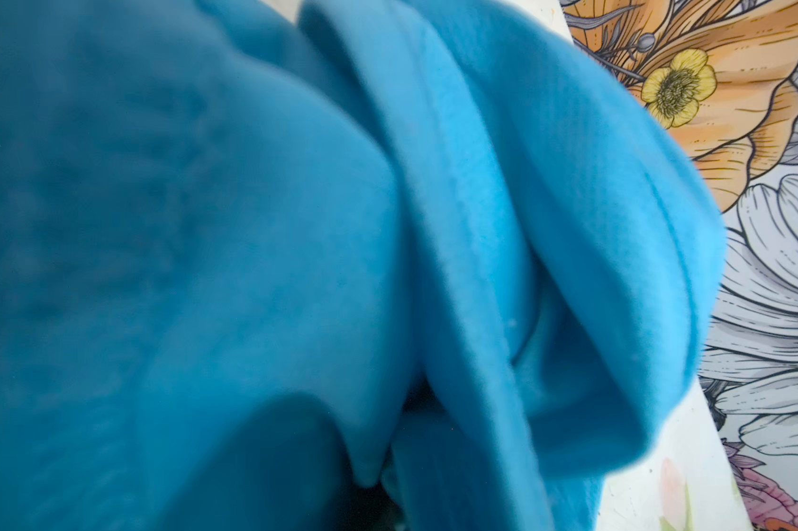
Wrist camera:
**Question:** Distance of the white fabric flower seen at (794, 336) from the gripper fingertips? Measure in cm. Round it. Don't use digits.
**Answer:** forty-two centimetres

